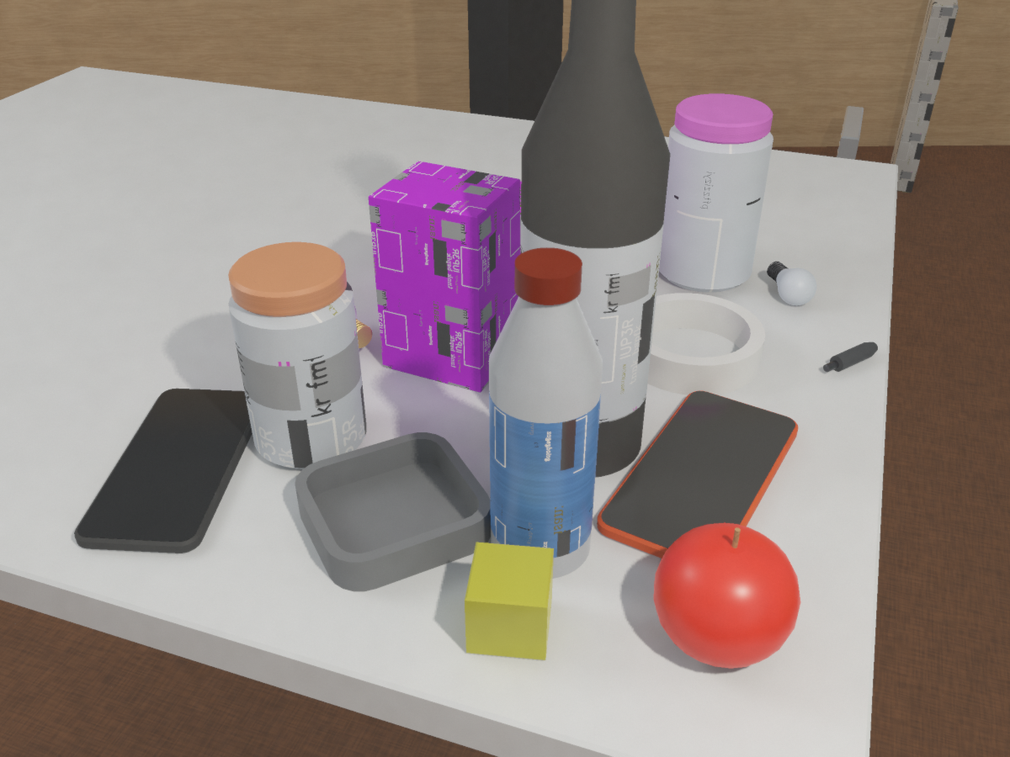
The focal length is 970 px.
> nearer the camera? the jar near [714, 191] or the cube near [509, 600]
Return JSON.
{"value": "cube"}
> Depth estimate for the phone near [170, 474], please. I need it in millimetres. Return JSON.
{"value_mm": 558}
> Which is at a greater distance from the camera, the spot at [945, 738] or the bulb near [793, 283]? Return JSON.
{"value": "spot at [945, 738]"}
